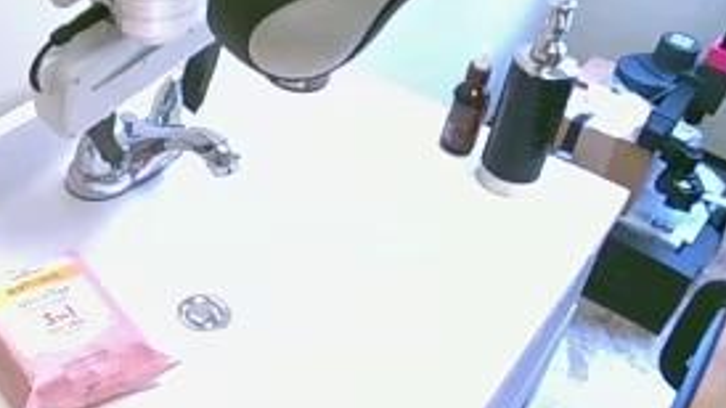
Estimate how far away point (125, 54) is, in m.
0.742
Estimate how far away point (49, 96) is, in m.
0.728
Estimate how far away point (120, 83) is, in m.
0.760
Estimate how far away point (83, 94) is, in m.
0.734
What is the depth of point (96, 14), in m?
0.704
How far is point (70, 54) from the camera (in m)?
0.708
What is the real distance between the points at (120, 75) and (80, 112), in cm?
3.9
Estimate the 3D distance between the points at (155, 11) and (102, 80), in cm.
7.6
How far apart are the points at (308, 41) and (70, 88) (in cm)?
20.3
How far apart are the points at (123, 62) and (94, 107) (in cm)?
3.9
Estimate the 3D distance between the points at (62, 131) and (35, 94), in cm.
3.2
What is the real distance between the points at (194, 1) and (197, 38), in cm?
9.5
